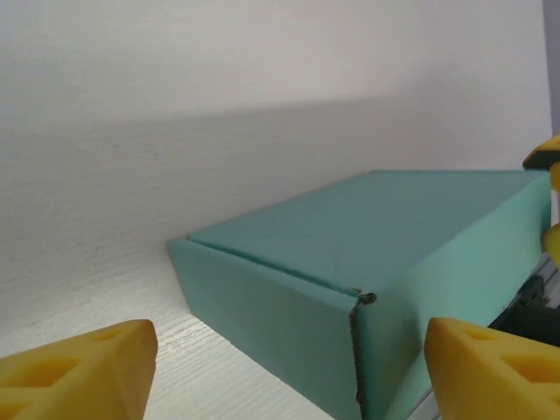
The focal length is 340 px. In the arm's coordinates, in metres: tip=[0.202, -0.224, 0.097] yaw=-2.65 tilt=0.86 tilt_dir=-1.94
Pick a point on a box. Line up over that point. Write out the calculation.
Box: at (367, 227)
Going straight down, the gripper lands at: (284, 337)
Error right in the picture: about 0.038 m
Error up in the picture: about 0.029 m
Picture right, in the arm's axes = (cos(yaw), sin(yaw)) = (cos(-2.65), sin(-2.65)) = (-0.882, -0.472)
Picture up, in the arm's axes = (-sin(yaw), cos(yaw)) = (0.472, -0.882)
Move = error right * picture right + error up * picture up = 0.038 * (-0.882, -0.472) + 0.029 * (0.472, -0.882) = (-0.020, -0.044) m
New position = tip + move = (0.202, -0.224) + (-0.020, -0.044) = (0.182, -0.268) m
Length of the move = sqrt((-0.020)^2 + (-0.044)^2) = 0.048 m
Already lined up (within 0.02 m)? 0.048 >= 0.02, so no
